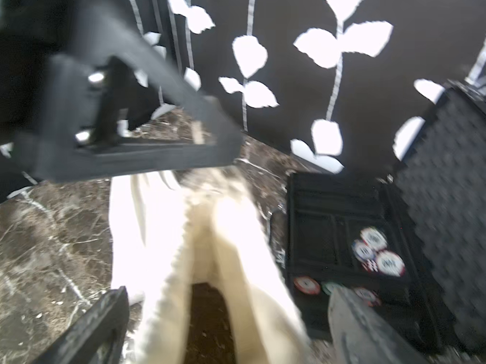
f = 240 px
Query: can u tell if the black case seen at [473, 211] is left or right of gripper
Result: From what I can see, right.
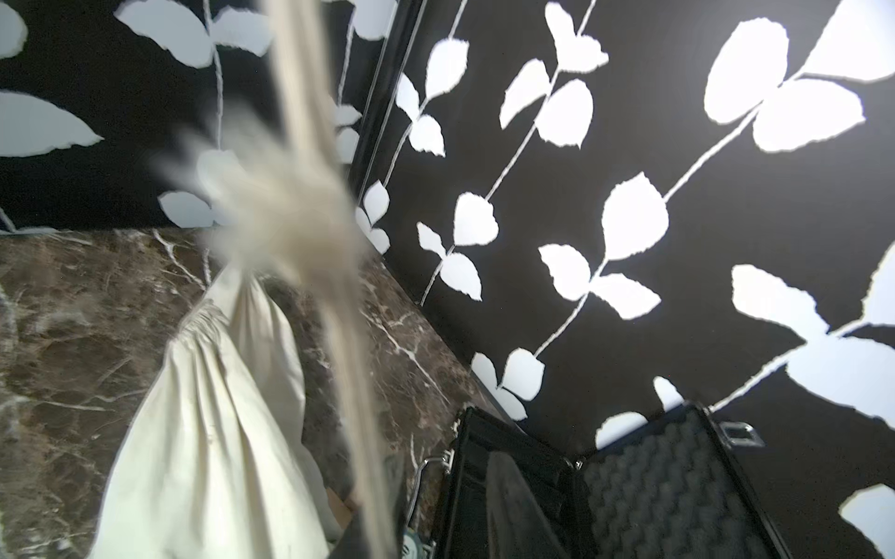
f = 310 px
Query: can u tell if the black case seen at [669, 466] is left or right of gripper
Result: From what I can see, right.
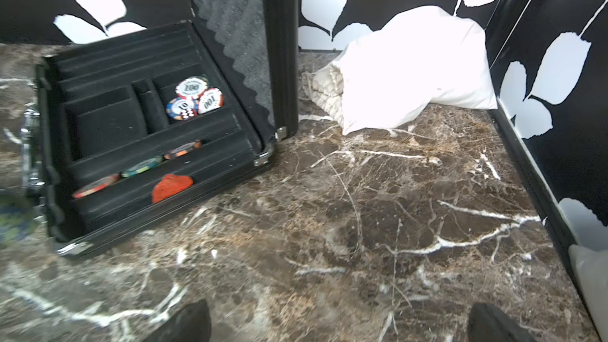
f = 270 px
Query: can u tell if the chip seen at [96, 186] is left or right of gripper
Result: From what I can see, left.
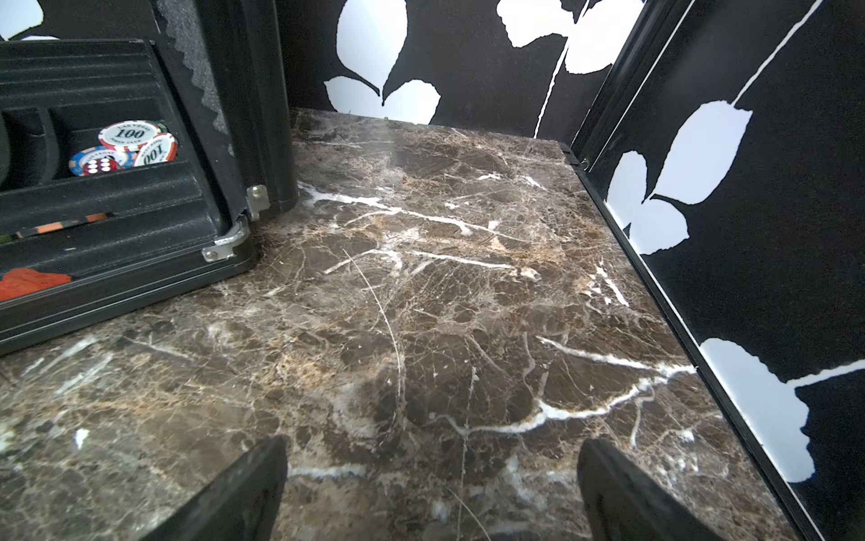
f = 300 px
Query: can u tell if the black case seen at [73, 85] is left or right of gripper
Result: From what I can see, left.
